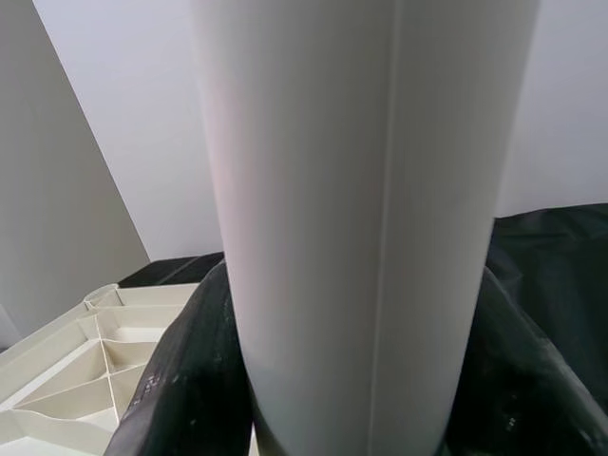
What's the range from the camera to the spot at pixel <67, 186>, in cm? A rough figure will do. 83 cm
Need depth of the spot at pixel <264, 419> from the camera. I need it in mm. 61 mm
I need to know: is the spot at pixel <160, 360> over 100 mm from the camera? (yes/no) no
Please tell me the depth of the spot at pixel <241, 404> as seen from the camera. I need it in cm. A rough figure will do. 6 cm
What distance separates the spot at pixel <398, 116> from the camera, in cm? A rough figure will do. 5 cm
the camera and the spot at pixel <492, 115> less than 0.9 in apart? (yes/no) no
